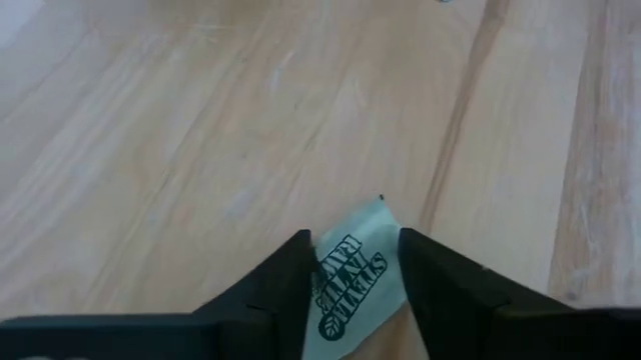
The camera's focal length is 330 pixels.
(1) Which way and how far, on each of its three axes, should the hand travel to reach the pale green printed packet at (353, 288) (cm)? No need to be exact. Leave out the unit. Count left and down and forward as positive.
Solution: (0, 0, -2)
